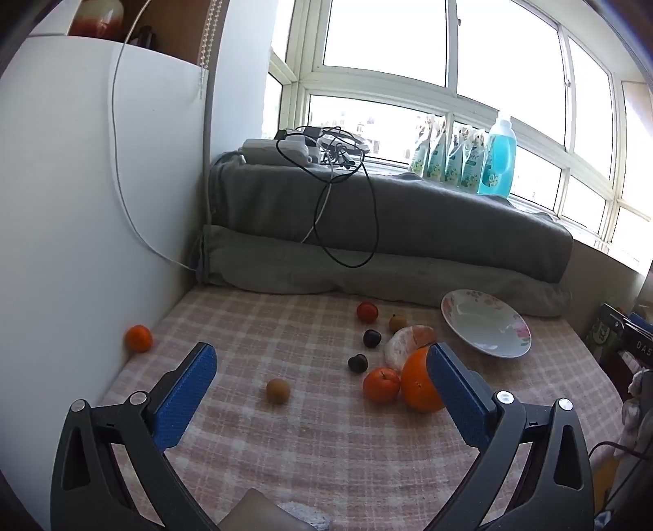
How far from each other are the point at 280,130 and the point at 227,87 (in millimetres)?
153

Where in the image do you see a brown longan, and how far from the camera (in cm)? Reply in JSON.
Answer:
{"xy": [278, 391], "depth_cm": 23.3}

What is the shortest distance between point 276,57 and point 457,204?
2.408 feet

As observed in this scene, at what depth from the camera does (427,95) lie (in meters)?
0.854

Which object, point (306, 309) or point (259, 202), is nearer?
point (306, 309)

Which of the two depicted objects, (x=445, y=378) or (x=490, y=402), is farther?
(x=445, y=378)

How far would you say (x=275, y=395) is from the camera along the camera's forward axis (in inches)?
9.09

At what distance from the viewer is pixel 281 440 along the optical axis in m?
0.197

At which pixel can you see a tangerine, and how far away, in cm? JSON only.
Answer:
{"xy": [139, 338], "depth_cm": 25.7}

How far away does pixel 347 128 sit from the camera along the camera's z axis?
103.0 centimetres

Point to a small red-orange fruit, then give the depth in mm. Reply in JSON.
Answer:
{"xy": [380, 385], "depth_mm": 238}

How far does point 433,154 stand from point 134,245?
824mm

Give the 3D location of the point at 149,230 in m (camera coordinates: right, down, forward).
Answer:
(-0.242, -0.058, 0.290)

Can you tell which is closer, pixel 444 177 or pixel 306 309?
pixel 306 309

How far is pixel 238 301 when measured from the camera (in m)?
0.387

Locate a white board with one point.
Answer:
[82, 204]

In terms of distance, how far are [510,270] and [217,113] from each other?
665 millimetres

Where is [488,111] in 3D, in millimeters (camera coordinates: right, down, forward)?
(816, -784, 837)

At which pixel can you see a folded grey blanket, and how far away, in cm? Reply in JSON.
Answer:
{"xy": [388, 229], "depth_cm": 42.1}

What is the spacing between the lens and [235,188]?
16.13 inches

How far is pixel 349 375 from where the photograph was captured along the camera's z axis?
28.0cm

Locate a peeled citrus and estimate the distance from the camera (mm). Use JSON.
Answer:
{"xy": [408, 341], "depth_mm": 317}

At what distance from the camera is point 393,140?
1.027 meters
